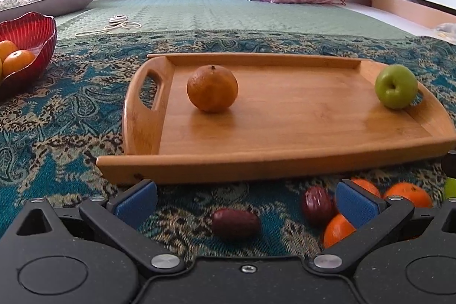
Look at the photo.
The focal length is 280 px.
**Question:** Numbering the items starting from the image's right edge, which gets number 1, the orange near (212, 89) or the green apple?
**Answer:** the green apple

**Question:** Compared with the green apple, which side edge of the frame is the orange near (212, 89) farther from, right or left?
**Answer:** right

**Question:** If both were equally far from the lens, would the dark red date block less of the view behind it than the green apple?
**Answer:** yes

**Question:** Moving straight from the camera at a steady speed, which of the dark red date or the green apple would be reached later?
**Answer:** the green apple

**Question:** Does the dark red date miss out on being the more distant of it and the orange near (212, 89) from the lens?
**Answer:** yes

